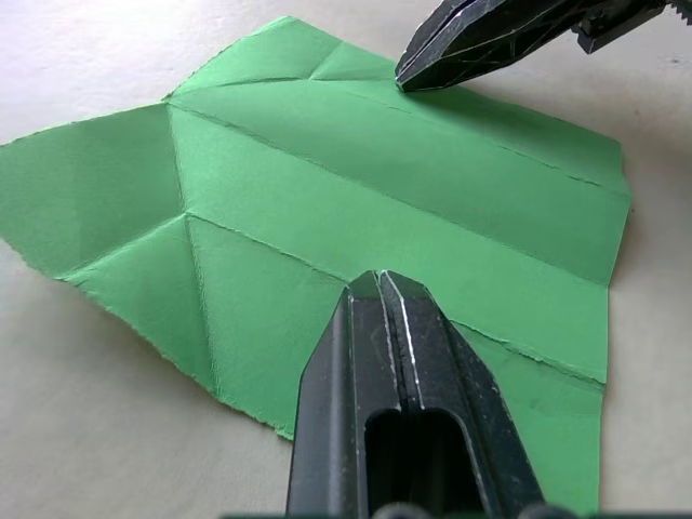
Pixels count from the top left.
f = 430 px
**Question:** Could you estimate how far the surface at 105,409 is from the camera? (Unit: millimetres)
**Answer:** 83

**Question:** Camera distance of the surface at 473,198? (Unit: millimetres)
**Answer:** 129

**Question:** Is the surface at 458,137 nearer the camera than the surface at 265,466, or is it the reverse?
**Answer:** surface at 265,466

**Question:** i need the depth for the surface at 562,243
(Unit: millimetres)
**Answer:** 125

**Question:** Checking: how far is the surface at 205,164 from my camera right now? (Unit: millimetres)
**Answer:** 117

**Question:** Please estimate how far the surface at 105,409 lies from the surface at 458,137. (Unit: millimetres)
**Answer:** 127

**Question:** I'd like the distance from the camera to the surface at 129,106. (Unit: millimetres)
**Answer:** 131

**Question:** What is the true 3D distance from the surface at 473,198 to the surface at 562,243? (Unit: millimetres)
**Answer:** 29

